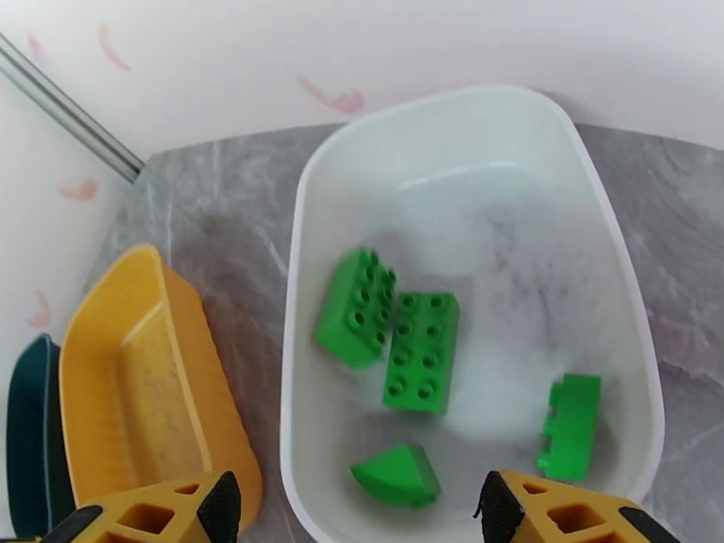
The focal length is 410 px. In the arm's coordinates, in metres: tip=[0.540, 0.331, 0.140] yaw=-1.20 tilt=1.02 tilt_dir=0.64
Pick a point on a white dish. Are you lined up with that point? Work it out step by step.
White dish: pixel (624, 314)
Going straight down, the gripper lands at: (453, 487)
Gap right in the image ≈ 0.092 m
Gap up in the image ≈ 0.059 m
Image right, in the arm's axes = (cos(yaw), sin(yaw)) = (cos(-1.20), sin(-1.20)) = (0.362, -0.932)
Image up, in the arm's axes = (-sin(yaw), cos(yaw)) = (0.932, 0.362)
Move = gap right × image right + gap up × image up = 0.092 × (0.362, -0.932) + 0.059 × (0.932, 0.362) = (0.088, -0.064) m
Target = tip + move = (0.540, 0.331) + (0.088, -0.064) = (0.628, 0.267) m
Distance to move = √(0.088² + (-0.064)²) = 0.109 m
Lined up (within 0.02 m)? 0.109 ≥ 0.02, so no
